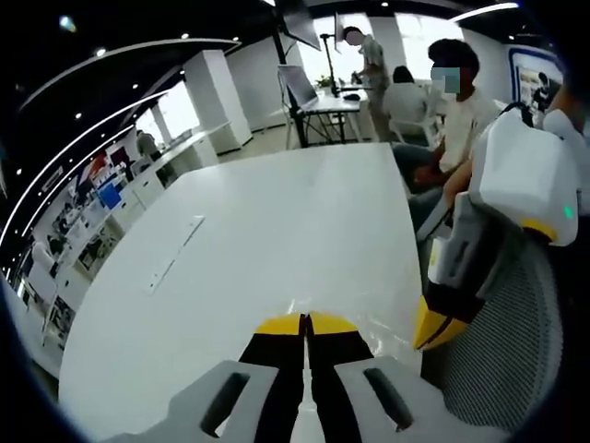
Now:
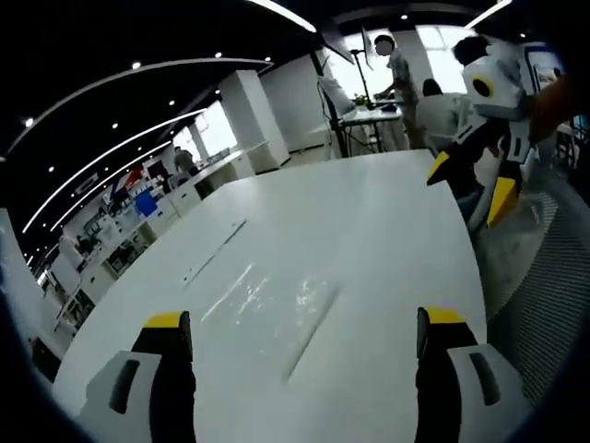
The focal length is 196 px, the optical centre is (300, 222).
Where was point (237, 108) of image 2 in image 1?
[201, 89]
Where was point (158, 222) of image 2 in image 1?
[122, 214]
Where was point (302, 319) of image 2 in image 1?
[255, 328]
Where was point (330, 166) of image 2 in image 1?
[287, 158]
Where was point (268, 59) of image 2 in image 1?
[236, 38]
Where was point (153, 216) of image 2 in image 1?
[117, 208]
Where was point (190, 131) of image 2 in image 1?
[153, 113]
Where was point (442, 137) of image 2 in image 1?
[409, 124]
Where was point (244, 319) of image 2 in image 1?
[206, 327]
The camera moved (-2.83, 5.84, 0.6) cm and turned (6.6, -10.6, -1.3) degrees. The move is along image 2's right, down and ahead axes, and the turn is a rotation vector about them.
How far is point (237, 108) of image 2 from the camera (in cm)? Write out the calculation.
Same point in image 1: (201, 89)
Lens distortion: too large to triangulate
Estimated depth ≈ 384.1 cm
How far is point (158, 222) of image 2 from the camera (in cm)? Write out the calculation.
Same point in image 1: (122, 214)
Lens distortion: too large to triangulate
Estimated depth ≈ 179.1 cm
